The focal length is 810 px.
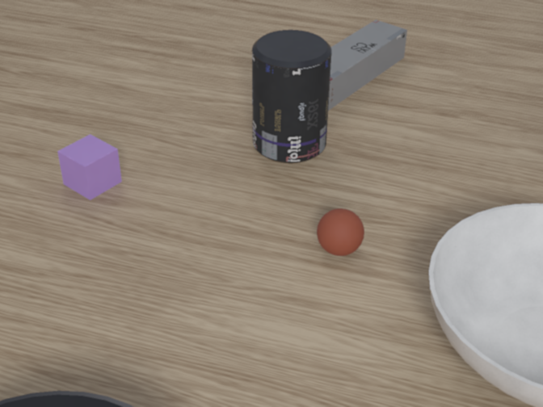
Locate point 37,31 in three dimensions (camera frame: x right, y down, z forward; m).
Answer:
(-0.290, -0.213, 1.016)

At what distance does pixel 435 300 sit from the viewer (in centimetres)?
55.7

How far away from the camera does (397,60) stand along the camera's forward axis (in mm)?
960

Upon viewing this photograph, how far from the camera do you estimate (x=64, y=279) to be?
659 millimetres

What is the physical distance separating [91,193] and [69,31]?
0.358 metres

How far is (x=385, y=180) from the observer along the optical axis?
0.771 metres

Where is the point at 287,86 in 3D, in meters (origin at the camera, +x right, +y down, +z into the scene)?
(0.014, -0.106, 0.737)

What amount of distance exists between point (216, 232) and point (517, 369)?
27.4cm

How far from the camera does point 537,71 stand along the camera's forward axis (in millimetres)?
948

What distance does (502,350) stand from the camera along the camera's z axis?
1.953ft

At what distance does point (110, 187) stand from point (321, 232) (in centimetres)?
21.3

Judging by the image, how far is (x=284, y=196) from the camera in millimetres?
750

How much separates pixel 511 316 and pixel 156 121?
1.375 ft

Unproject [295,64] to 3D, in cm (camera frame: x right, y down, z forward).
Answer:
(2.1, -12.4, 72.5)

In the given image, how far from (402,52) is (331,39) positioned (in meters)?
0.097

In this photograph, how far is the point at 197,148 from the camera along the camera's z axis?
0.812 meters

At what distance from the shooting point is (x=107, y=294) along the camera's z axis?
0.646 m
